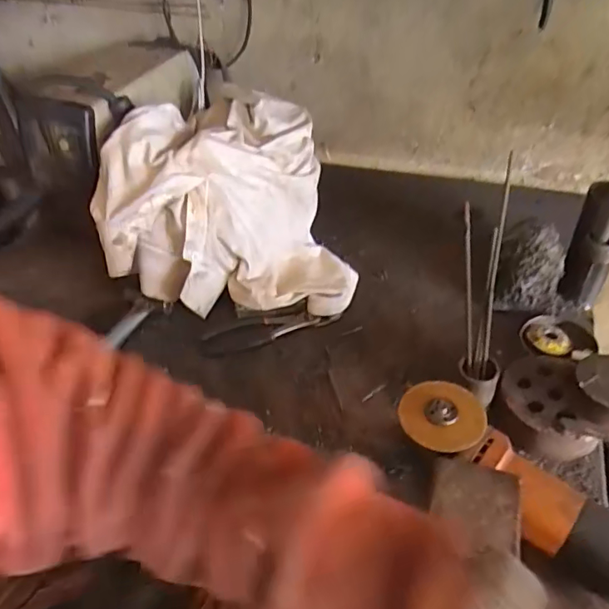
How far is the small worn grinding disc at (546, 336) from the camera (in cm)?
65.3
